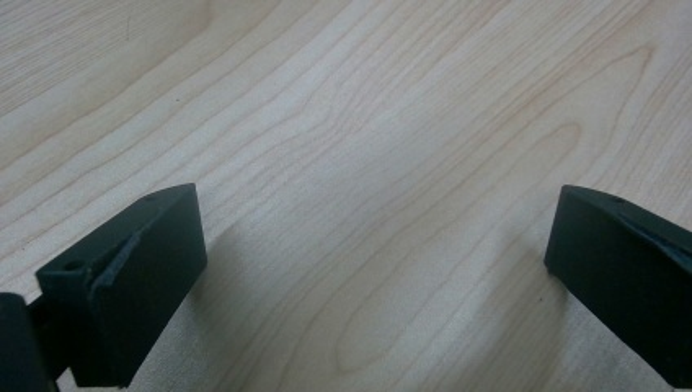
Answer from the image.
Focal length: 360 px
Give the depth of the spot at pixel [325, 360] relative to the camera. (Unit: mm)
111 millimetres
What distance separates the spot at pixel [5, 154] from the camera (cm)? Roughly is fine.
13 centimetres
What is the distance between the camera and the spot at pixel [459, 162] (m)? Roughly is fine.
0.13 metres
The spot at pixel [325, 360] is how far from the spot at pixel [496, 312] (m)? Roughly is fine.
0.06 metres
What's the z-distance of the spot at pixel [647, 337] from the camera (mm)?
67 millimetres
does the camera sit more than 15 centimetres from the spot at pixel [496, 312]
nope
